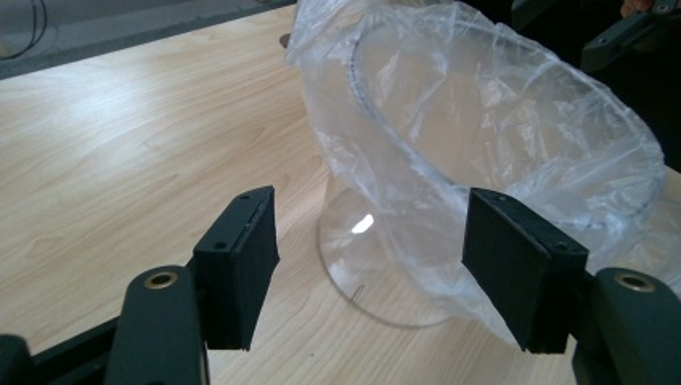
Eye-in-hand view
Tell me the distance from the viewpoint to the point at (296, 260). 27.2 cm
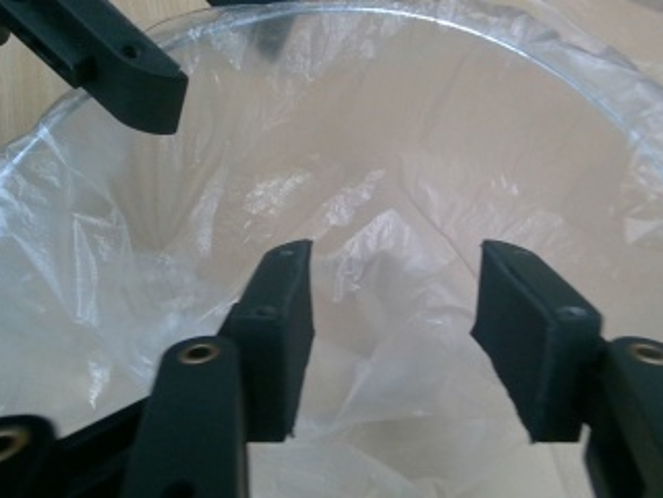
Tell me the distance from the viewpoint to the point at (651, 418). 5.0 cm
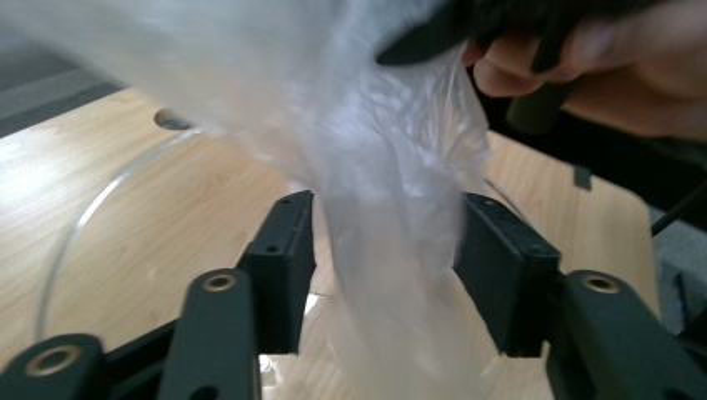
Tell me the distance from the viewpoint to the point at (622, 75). 16.7 cm
